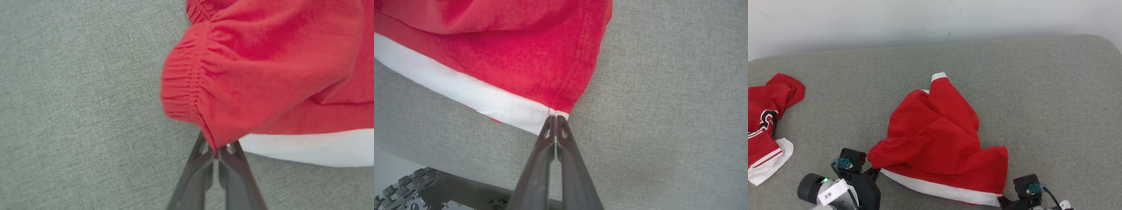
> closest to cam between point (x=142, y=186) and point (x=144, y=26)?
Point (x=142, y=186)
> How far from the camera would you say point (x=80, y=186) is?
129 millimeters
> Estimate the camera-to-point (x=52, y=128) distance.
137 millimeters
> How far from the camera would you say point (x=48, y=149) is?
134 millimeters
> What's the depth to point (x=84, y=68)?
146 millimeters
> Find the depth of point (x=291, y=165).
128 millimeters
